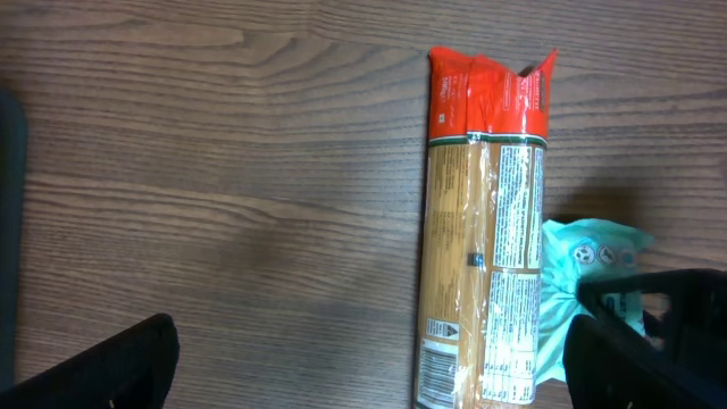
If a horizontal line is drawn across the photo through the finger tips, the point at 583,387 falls below it.
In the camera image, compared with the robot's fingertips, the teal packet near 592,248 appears higher.
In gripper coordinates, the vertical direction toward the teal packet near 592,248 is down.
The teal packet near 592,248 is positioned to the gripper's right.
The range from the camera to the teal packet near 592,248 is 24.6 centimetres.
